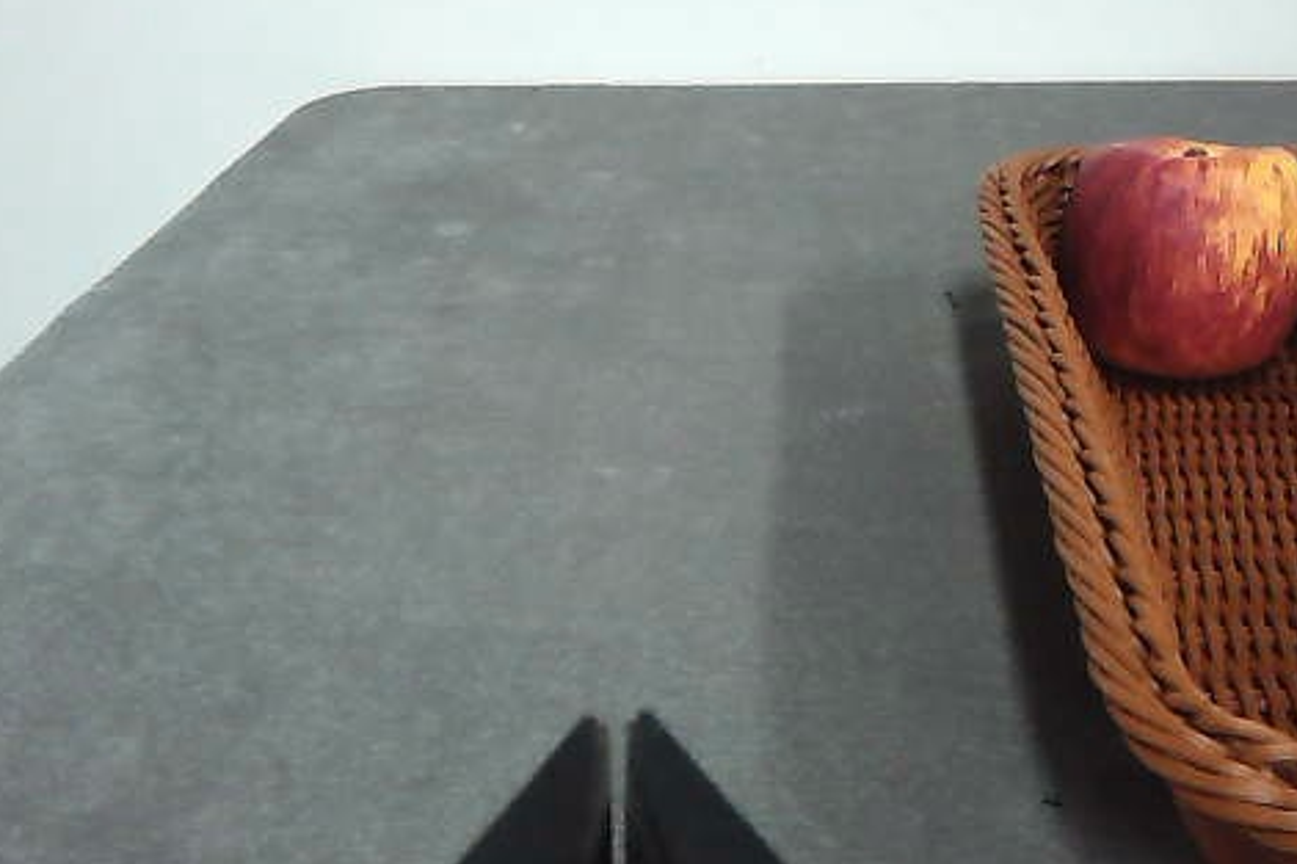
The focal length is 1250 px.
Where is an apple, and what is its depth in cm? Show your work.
Location: (1185, 244)
Endpoints: (1186, 139), (1186, 376)
Span in pixels = 376 - 139 = 237 px
Real span ≈ 6.9 cm
Depth = focal length · real span / span in pixels = 1250 · 6.9 / 237 = 36.4 cm
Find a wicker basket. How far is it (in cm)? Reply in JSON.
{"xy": [1251, 534], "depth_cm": 32.1}
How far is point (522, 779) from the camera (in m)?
0.275
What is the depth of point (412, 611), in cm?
32.5
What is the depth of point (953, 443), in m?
0.382
